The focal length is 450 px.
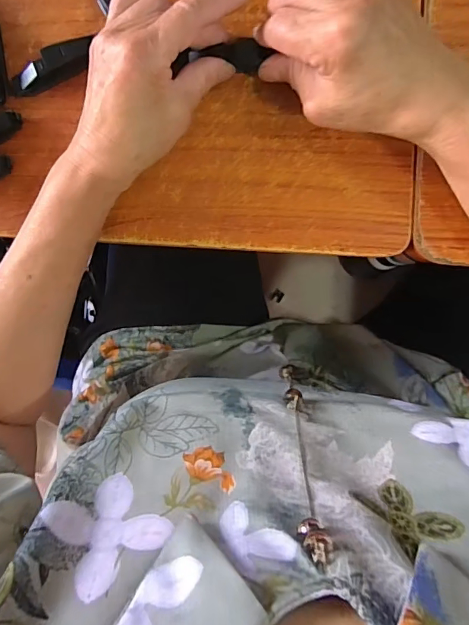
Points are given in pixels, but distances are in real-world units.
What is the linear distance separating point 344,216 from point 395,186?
0.132ft

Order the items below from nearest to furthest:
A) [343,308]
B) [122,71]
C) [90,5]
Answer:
[122,71] → [90,5] → [343,308]

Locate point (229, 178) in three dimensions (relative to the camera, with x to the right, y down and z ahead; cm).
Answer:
(-0.4, -10.0, 32.1)

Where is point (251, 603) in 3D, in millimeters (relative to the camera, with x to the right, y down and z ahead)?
(4, 97, 176)

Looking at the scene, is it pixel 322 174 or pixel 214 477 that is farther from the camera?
pixel 322 174

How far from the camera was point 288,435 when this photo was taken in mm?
266

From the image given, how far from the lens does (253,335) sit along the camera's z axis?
448 mm

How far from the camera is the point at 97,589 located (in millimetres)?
195

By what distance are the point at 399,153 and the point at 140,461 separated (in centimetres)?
26.1

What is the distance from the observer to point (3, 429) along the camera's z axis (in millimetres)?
316

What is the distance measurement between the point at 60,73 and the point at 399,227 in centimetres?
27.5

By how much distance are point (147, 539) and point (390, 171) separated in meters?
0.269

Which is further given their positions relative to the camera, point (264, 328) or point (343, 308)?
point (343, 308)

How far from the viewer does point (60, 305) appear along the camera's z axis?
31.7cm

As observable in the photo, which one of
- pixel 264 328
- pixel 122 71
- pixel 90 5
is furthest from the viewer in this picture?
pixel 264 328

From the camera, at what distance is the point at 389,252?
330 millimetres

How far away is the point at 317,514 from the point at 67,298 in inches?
8.16

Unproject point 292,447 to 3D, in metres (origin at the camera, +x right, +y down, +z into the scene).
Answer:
(0.028, 0.068, 0.259)

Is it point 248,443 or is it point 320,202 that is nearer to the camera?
point 248,443

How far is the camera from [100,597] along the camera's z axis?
191mm

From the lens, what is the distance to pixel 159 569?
199 mm

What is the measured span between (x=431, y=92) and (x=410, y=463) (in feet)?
0.642

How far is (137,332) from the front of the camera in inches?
16.27
